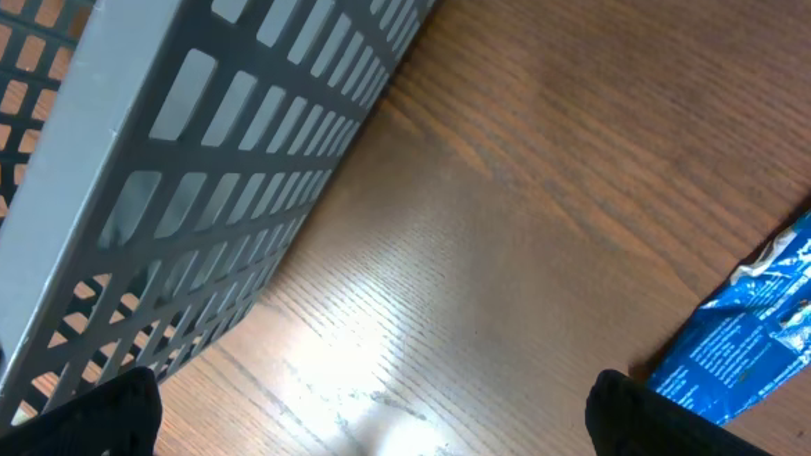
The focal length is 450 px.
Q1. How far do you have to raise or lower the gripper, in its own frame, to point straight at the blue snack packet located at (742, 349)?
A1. down: 11.2 cm

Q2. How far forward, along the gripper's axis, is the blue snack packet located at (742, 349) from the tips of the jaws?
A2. around 14.5 cm

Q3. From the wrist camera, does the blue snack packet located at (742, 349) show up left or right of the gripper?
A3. right

